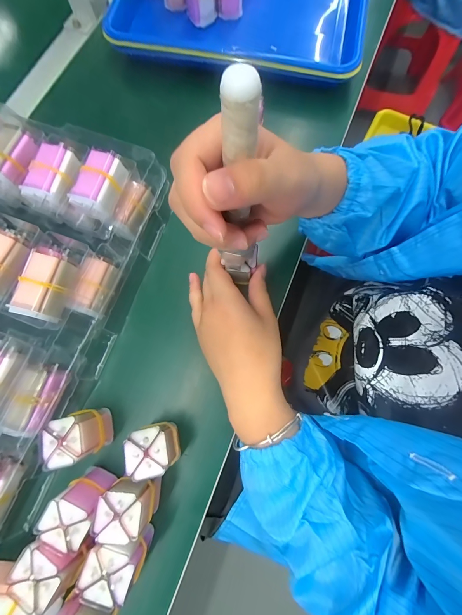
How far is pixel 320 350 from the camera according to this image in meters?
0.35

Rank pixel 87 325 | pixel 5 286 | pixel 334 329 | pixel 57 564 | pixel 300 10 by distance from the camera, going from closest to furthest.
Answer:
pixel 57 564, pixel 5 286, pixel 87 325, pixel 334 329, pixel 300 10

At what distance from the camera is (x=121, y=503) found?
205mm

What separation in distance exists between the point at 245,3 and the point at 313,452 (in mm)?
578

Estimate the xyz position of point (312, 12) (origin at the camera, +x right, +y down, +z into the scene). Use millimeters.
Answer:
(119, -431, 404)

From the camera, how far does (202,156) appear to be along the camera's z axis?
0.446 feet

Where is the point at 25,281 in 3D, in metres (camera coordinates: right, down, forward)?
(-0.175, -0.022, 0.235)

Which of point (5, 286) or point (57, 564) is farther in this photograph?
point (5, 286)

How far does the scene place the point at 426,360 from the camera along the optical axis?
0.20 m

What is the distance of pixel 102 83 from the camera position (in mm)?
411

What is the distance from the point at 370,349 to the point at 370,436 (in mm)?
86

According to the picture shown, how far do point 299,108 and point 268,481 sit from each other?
0.48 meters

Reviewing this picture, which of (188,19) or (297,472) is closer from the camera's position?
(297,472)

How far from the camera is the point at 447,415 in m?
0.18

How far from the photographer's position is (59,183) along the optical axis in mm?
266

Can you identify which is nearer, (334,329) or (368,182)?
(368,182)

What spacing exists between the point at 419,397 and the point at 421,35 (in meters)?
1.68

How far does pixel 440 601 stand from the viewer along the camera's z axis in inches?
6.25

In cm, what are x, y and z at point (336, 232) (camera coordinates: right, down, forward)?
(9.3, -6.6, 24.4)

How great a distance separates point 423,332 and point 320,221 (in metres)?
0.12

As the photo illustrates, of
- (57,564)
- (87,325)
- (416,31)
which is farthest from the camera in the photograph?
(416,31)

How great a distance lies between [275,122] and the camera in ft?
1.40

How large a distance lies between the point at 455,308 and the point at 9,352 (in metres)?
0.36
